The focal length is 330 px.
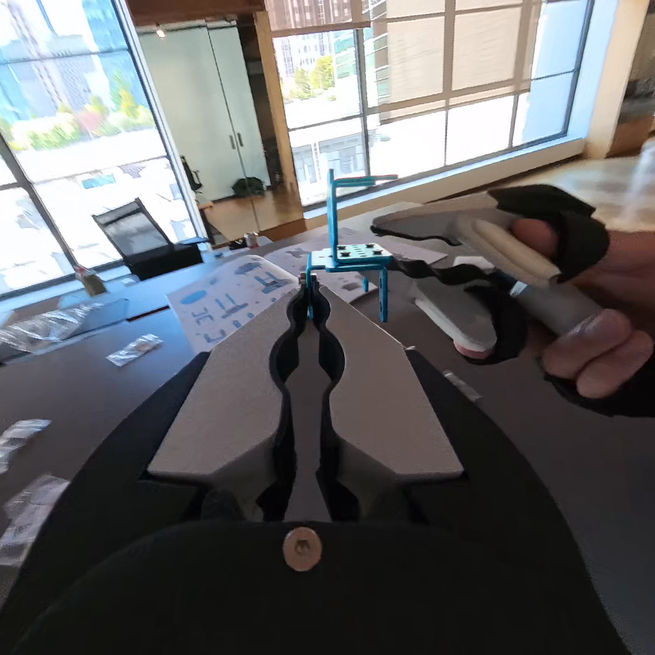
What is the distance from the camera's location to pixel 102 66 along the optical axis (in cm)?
252.9

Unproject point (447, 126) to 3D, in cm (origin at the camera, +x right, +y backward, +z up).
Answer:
(154.0, -427.5, 259.9)

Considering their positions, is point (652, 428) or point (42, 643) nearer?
point (42, 643)

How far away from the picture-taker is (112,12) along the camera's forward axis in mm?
2417

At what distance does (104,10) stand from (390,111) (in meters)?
2.833

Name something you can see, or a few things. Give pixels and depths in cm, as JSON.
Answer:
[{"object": "dark table", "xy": [80, 376], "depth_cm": 41.3}, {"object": "blue bracket assembly", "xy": [349, 259], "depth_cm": 14.5}]

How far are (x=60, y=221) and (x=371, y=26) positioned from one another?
3595mm

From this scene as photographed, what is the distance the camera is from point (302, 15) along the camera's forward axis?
291.9cm

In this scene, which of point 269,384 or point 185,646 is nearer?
point 185,646

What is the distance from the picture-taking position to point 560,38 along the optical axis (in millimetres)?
4431

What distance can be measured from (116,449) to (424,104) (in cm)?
492.0

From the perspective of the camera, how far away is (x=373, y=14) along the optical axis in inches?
129.03

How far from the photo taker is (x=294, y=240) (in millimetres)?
740

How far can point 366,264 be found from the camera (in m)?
0.145

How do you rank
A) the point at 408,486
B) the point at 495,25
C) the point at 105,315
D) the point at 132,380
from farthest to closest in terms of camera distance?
the point at 495,25 → the point at 105,315 → the point at 132,380 → the point at 408,486

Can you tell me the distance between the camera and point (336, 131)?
3.656 m

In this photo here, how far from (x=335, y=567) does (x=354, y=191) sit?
4.420m

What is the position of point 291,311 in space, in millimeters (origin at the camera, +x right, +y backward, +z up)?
(-13, -114, 6)
